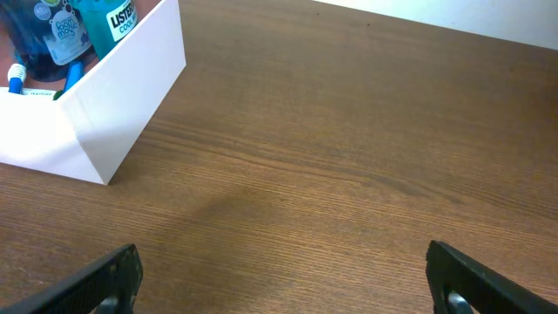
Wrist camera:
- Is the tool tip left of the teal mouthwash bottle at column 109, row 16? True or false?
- false
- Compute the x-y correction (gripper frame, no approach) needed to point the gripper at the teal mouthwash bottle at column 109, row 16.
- left 5.5 in, up 3.2 in
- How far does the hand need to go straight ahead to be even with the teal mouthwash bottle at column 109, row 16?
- ~7.4 in
